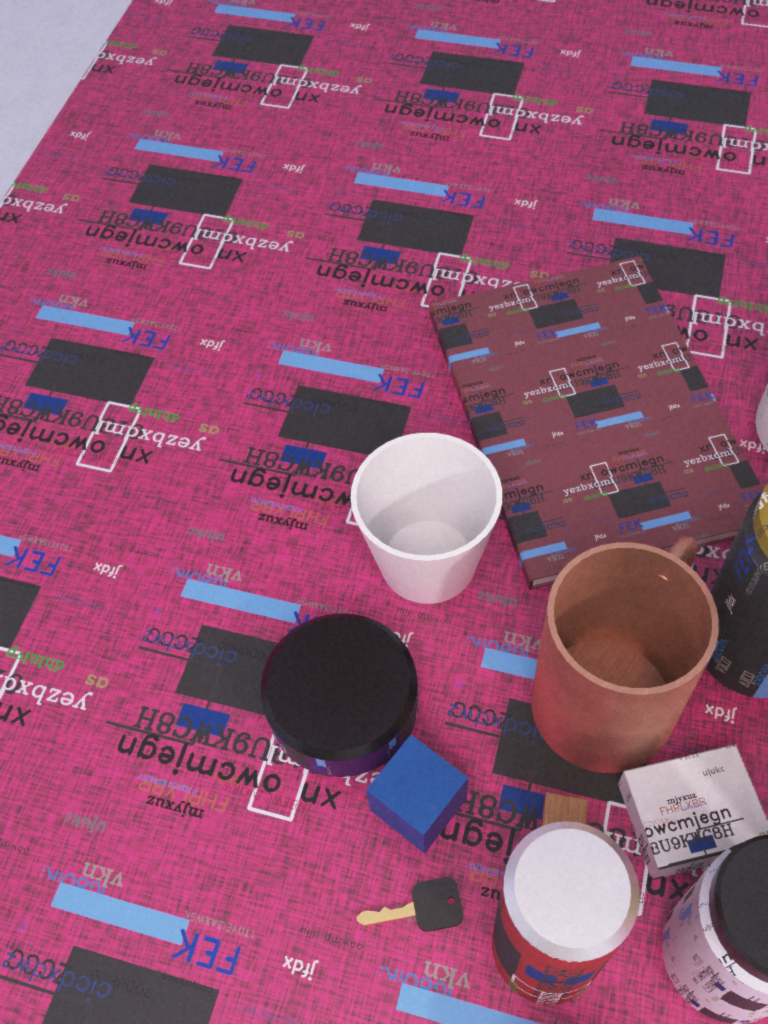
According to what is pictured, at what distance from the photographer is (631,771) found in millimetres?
550

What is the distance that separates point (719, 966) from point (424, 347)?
437 millimetres

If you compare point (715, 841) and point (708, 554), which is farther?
point (708, 554)

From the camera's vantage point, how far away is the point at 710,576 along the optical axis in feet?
2.076

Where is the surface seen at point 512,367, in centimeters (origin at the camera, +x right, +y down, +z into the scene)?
(8.5, -9.6, 70.7)

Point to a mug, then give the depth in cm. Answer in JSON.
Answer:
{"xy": [624, 642], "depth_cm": 60.4}

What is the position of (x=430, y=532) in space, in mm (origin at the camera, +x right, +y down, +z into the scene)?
(29, 13, 653)

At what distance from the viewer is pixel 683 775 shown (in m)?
0.548

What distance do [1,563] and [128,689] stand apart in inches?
4.90

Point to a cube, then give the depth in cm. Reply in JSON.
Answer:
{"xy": [417, 793], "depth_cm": 53.6}

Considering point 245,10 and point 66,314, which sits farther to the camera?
point 245,10

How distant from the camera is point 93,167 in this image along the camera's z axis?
0.851 metres

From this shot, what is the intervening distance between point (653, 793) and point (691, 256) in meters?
0.407

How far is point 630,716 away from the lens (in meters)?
0.502

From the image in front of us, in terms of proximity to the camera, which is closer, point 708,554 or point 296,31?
point 708,554

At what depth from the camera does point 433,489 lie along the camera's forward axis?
636 mm

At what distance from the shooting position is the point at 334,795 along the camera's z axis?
575mm

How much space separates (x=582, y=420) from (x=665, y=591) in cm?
17.5

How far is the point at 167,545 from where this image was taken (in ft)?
2.174
